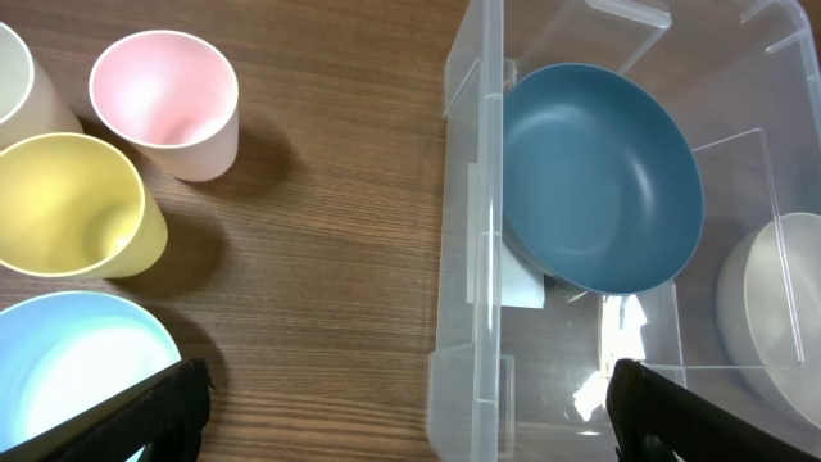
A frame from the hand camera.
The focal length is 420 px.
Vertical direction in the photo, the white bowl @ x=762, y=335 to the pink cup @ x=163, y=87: up.
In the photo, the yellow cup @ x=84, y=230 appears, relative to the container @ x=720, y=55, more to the left.
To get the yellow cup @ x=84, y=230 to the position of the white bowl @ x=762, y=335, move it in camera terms 490 mm to the right, 81 mm down and 42 mm forward.
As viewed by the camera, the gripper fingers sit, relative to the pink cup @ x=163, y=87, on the right.
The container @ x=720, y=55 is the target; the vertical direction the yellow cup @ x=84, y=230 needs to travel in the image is up.
